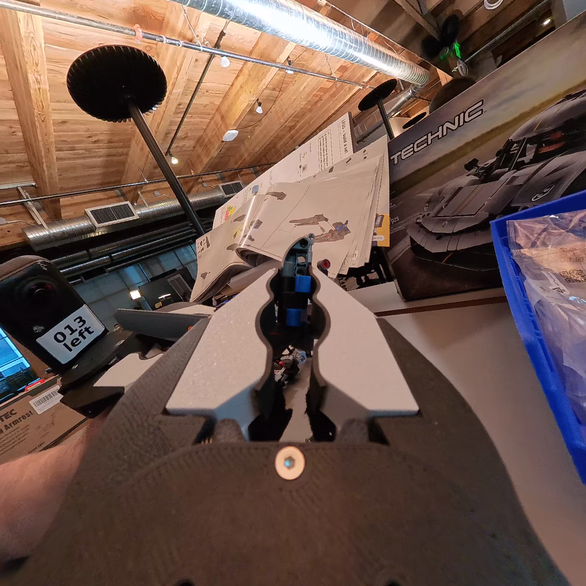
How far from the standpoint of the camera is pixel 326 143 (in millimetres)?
491

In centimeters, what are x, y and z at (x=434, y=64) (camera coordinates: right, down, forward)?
(252.3, -407.9, 438.4)

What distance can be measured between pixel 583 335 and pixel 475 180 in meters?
0.267

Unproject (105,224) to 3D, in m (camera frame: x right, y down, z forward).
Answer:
(-3.165, -1.156, 4.148)

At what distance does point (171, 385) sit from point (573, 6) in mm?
8637

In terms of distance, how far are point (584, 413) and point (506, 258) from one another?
131 millimetres

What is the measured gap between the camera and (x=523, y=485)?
0.150 meters

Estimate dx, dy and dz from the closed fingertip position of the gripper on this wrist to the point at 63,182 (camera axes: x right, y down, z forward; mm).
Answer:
(-3634, -1726, 3737)

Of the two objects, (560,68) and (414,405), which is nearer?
(414,405)

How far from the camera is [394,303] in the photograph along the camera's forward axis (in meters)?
0.482

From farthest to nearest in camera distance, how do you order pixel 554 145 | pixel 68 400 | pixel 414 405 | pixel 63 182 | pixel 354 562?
pixel 63 182 → pixel 554 145 → pixel 68 400 → pixel 414 405 → pixel 354 562

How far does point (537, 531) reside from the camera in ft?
0.431

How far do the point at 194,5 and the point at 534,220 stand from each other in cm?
246.8

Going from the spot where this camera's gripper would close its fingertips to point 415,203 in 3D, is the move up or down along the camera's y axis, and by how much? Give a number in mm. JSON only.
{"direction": "up", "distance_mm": 126}

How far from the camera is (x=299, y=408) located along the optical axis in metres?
0.317

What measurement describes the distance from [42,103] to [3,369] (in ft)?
15.284

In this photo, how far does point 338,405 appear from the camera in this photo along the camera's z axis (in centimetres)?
6.9

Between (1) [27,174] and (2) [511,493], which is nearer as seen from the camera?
(2) [511,493]

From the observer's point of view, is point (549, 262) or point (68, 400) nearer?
point (68, 400)

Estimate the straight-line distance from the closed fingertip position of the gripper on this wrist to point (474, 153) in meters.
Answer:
0.338

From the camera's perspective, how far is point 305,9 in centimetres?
225.3

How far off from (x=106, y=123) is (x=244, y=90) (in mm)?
1947

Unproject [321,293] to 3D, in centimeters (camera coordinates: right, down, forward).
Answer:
(1.3, 0.0, 10.8)

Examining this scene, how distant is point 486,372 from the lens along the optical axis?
0.781ft

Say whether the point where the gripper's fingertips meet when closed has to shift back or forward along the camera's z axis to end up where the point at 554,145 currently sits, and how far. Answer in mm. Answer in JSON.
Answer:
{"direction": "forward", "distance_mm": 125}

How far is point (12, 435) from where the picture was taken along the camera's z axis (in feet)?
1.872

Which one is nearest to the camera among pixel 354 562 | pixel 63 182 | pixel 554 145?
pixel 354 562
